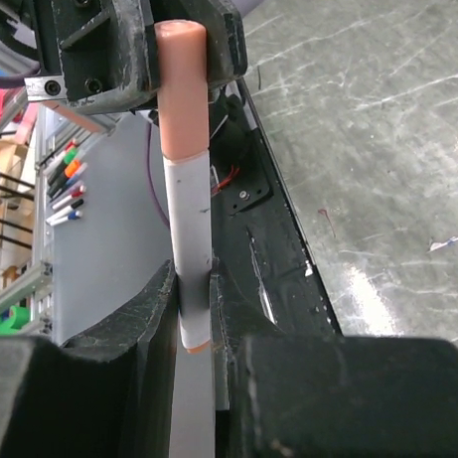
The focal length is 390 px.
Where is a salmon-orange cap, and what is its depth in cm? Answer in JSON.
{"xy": [182, 81], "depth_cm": 9.0}
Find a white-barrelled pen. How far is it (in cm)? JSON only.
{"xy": [190, 215], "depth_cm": 11.9}
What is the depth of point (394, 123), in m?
0.44
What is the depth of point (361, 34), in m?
0.51
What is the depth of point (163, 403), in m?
0.09
